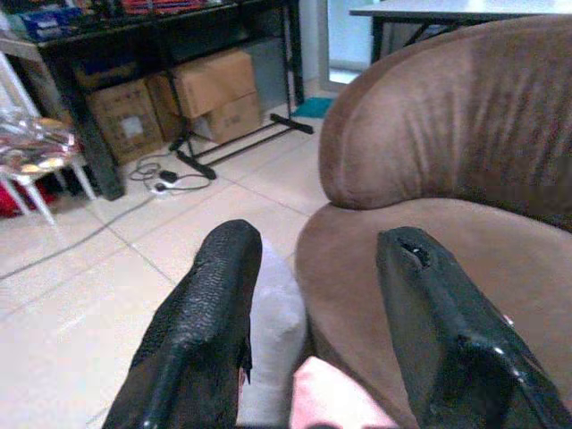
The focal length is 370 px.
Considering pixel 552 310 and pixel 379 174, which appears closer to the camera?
pixel 552 310

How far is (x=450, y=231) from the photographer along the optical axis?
2.373 ft

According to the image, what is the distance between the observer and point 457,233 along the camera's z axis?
2.339 feet

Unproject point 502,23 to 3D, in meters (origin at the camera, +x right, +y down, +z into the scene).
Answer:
(0.443, -0.400, 0.746)

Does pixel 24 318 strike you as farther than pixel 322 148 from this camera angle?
Yes

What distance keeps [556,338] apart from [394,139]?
453mm

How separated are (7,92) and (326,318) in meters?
1.97

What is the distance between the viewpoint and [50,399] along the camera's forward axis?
3.063 feet

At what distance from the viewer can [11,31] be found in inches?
62.38

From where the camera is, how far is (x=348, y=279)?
2.125 feet

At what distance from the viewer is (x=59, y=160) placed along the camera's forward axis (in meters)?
1.46

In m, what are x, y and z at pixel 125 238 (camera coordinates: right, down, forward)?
(-0.658, 0.090, 1.450)

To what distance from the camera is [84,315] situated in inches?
45.33

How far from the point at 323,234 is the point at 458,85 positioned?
16.58 inches

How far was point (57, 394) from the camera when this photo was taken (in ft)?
3.09

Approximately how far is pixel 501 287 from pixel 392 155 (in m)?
0.34

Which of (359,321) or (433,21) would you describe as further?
(433,21)

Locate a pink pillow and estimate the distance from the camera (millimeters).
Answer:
(336,411), 516 millimeters

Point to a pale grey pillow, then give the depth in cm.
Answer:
(273,334), 61.6 cm
